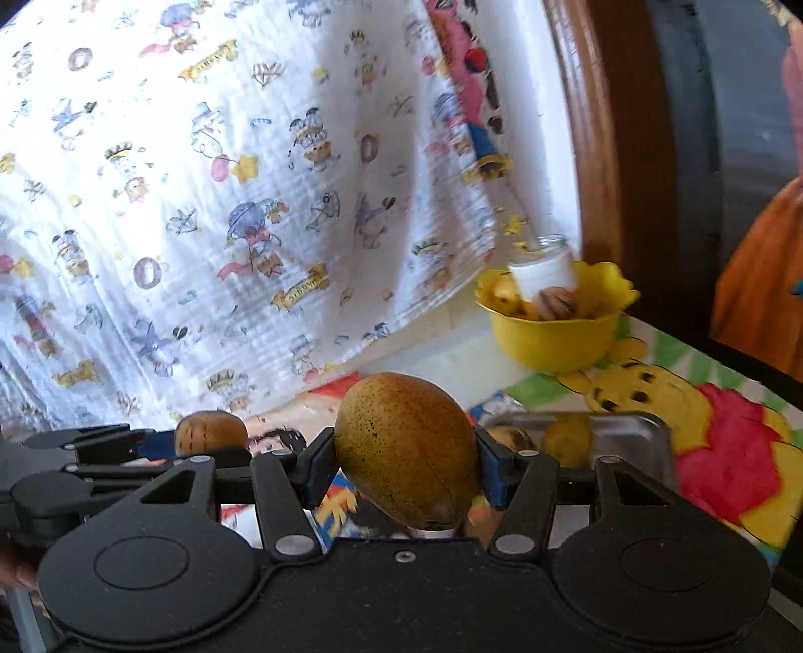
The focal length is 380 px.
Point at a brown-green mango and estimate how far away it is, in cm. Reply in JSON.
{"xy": [408, 446], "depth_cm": 11.3}
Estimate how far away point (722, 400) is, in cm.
32.9
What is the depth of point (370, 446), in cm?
11.6
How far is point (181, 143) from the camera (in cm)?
29.0
